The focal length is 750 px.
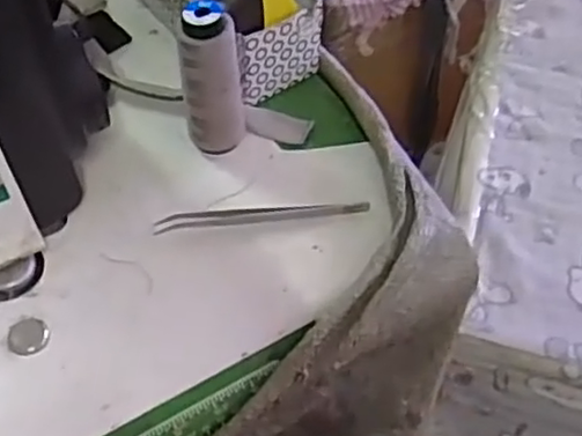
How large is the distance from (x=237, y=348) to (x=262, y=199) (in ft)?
0.380

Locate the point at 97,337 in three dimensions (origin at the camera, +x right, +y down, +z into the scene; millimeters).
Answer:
(-118, 73, 455)

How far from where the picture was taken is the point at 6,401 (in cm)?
43.1

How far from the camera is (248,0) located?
1.734 feet

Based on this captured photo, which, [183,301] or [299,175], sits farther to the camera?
[299,175]

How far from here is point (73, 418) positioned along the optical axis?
0.424 meters

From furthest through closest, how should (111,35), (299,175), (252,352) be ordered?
(111,35), (299,175), (252,352)

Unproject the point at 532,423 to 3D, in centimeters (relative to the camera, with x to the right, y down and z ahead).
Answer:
(27.1, 23.1, 86.1)

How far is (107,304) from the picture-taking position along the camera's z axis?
0.469 m

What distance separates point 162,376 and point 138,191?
143 millimetres

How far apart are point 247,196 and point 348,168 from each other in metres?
0.074

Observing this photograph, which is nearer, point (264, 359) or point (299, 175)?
point (264, 359)

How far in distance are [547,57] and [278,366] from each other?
0.765 meters

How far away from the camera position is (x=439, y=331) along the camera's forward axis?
1.783ft

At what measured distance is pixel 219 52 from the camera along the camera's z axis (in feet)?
1.558

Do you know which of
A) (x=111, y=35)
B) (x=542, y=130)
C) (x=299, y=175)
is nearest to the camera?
(x=299, y=175)

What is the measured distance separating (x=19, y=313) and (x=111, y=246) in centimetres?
7.3

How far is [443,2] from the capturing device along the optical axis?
125.7 centimetres

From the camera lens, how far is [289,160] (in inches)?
21.17

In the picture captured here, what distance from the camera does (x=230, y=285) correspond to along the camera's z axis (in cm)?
47.8

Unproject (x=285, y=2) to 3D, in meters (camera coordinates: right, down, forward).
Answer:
(-0.004, -0.151, 0.528)

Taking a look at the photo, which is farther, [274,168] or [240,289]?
[274,168]

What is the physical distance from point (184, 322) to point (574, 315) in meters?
0.501
